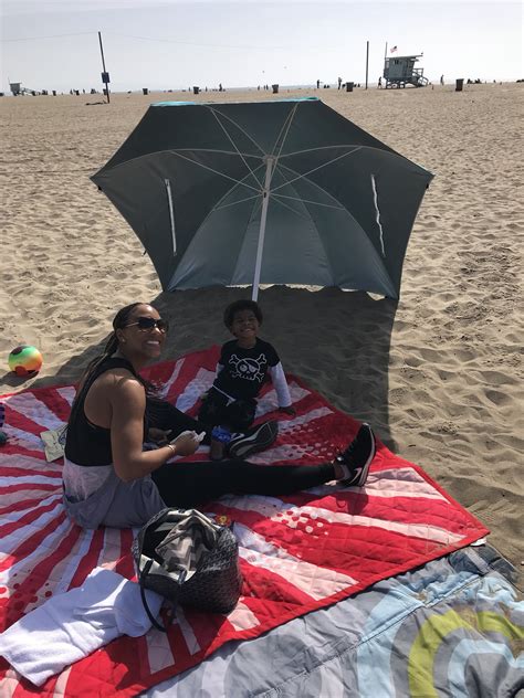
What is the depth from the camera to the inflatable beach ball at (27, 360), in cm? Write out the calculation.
Edge pixels: (7, 360), (42, 360)
Actual size across the view ≈ 29.3 cm
Size in pixels = 42 - 7 = 35 px
Focal length ≈ 520 px
Depth = focal length · actual size / size in pixels = 520 · 29.3 / 35 = 435.3 cm
